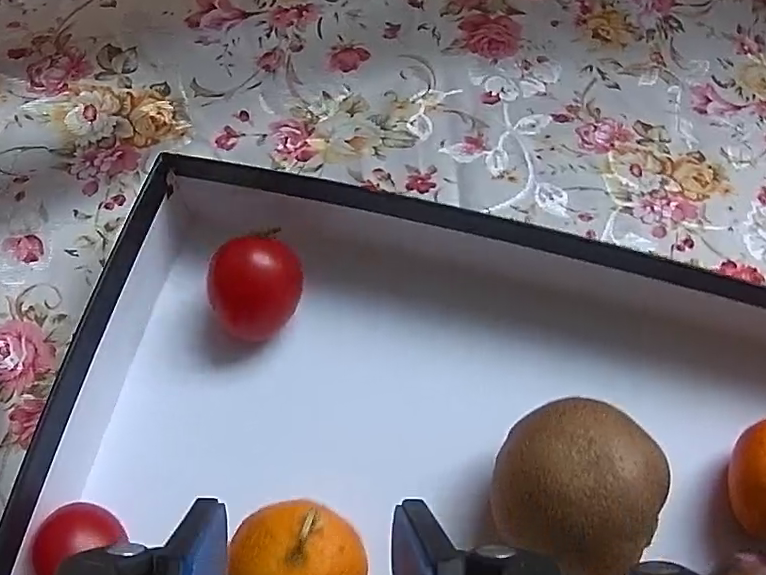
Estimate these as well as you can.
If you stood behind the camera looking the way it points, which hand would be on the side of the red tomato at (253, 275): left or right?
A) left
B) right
A
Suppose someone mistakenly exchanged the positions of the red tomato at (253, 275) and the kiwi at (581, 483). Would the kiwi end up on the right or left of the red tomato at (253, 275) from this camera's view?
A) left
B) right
A
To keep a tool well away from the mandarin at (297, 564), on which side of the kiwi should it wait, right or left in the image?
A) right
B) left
A
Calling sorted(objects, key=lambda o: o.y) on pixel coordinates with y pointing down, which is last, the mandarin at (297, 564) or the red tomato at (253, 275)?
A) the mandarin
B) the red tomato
A
